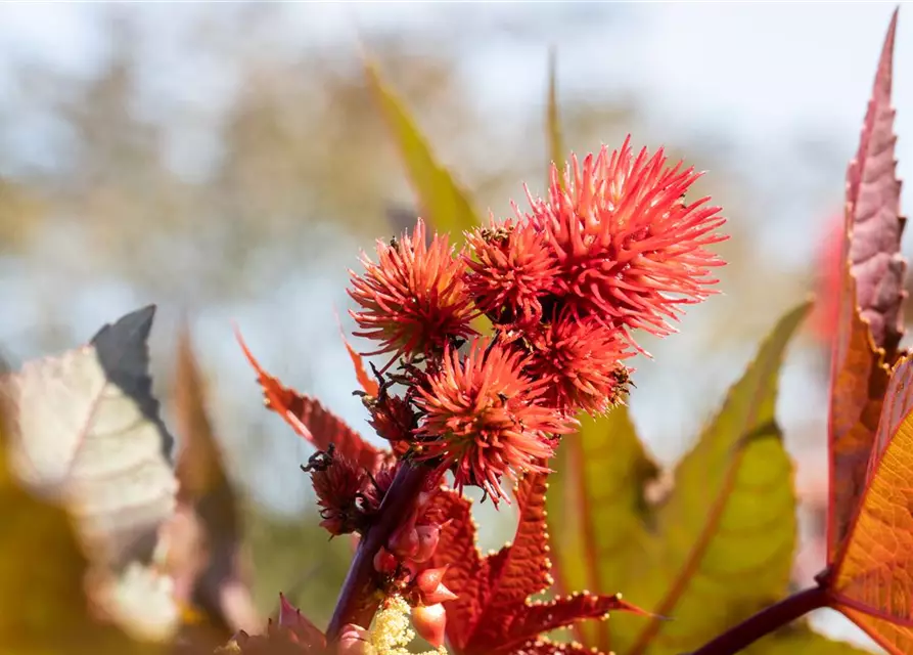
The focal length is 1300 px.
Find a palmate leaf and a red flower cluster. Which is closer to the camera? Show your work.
Palmate leaf: pixel (864, 302), depth ~ 28.2 cm
Red flower cluster: pixel (534, 312), depth ~ 21.9 cm
Comparison: 21.9 < 28.2
Closer to the camera: red flower cluster
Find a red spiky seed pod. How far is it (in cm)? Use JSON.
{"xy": [630, 239], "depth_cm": 22.3}
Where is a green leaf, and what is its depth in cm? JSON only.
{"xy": [424, 166], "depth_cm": 32.3}
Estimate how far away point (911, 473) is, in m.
0.24
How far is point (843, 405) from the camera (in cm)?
28.8
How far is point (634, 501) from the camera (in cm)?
33.5
